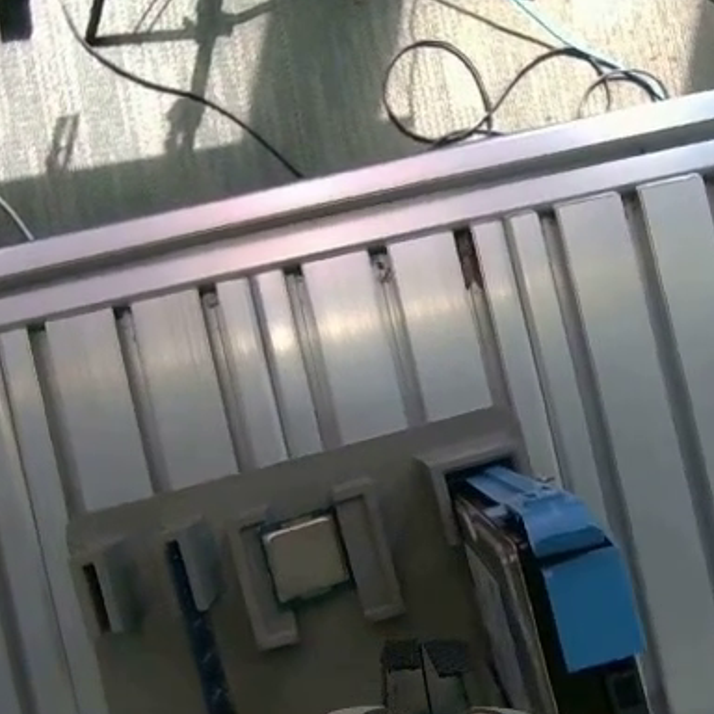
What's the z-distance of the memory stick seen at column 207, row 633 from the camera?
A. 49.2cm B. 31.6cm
B.
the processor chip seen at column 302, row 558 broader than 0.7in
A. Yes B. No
A.
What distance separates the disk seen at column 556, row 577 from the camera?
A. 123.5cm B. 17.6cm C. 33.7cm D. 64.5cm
B.
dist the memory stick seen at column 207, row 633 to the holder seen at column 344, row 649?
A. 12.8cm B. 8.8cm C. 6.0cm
C.
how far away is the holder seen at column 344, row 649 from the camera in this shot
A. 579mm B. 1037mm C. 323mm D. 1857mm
C.
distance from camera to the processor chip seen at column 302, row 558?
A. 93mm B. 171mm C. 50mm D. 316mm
D.
